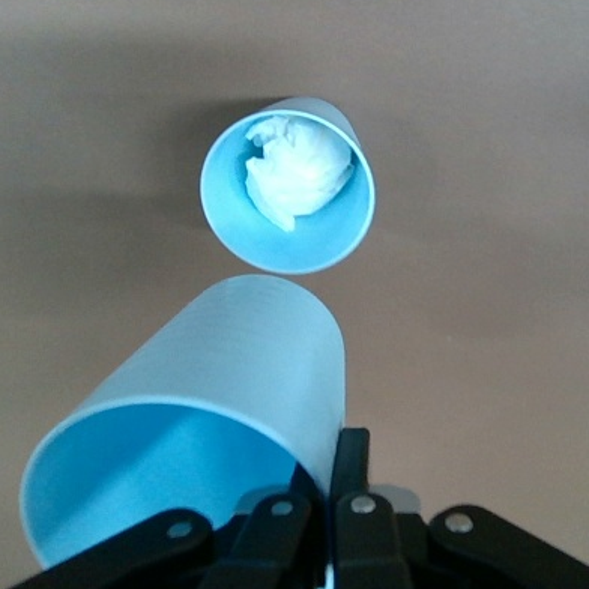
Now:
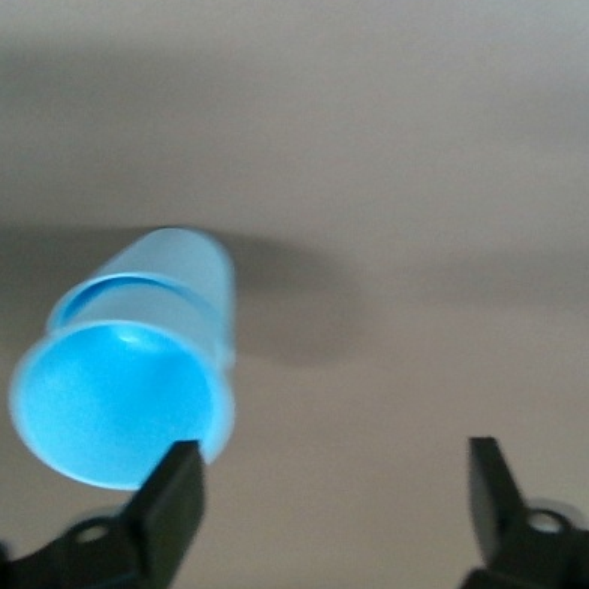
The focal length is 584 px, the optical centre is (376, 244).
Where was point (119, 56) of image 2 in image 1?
out of view
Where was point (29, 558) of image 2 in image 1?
on the gripper
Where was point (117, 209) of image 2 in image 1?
[254, 76]
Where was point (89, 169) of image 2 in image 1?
[229, 31]
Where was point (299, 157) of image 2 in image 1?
[445, 20]
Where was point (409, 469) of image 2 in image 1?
[527, 372]
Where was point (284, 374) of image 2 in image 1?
[409, 263]
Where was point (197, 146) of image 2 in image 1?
[340, 7]
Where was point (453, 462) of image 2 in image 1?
[573, 366]
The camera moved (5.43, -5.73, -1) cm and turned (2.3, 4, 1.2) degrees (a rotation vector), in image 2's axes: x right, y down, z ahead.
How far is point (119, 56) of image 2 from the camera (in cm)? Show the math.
In image 1: out of view, so can't triangulate
Depth ≈ 29.2 cm
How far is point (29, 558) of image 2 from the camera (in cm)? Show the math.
In image 1: it moves with the camera, so can't triangulate
Depth ≈ 11.1 cm
